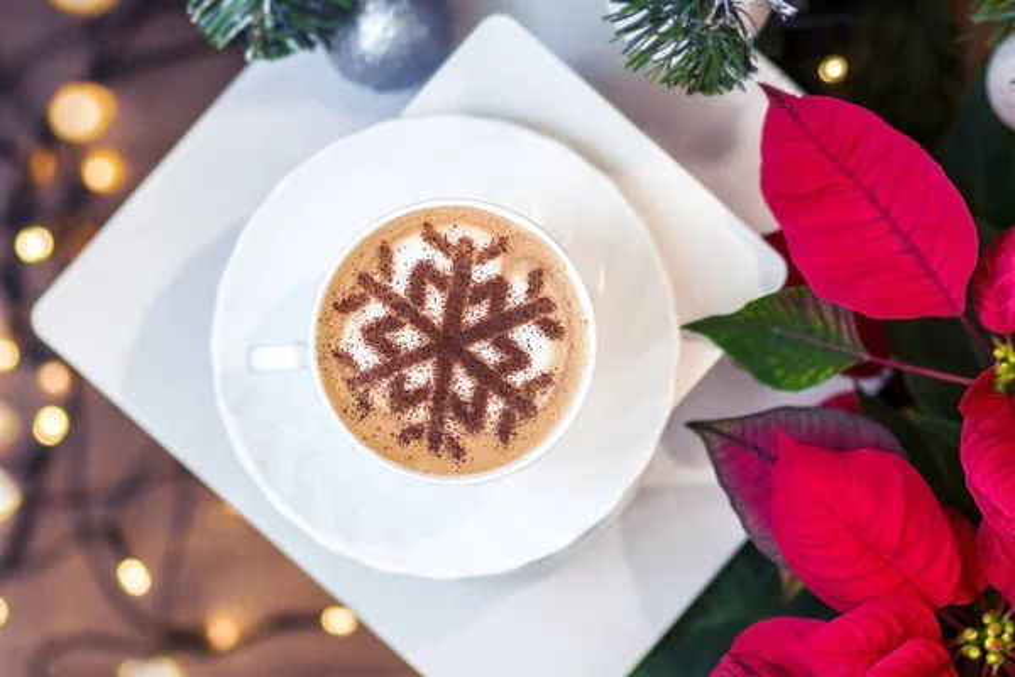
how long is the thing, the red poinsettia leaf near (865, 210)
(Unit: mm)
93 mm.

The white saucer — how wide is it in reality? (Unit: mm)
162 mm.

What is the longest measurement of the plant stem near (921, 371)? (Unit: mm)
35 mm.

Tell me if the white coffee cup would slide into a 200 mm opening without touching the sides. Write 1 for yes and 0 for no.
1

